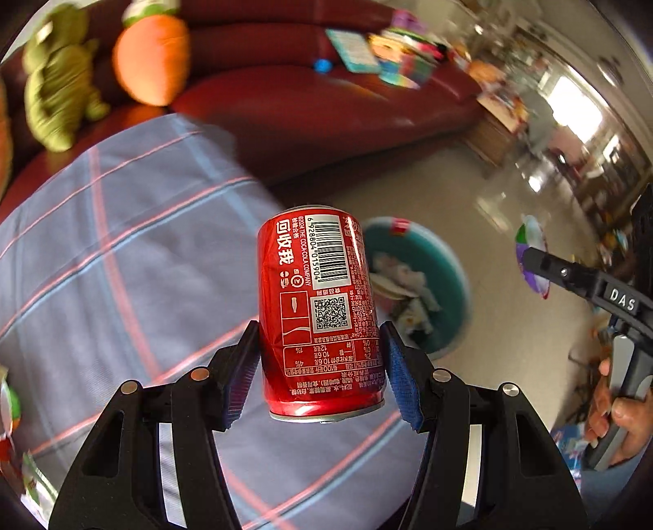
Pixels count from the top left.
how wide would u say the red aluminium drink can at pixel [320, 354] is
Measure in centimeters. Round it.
about 5 cm
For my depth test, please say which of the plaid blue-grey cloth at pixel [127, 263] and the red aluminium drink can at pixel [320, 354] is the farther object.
the plaid blue-grey cloth
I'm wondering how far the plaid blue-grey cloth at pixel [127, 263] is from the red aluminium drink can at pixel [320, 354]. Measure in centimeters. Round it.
about 23 cm
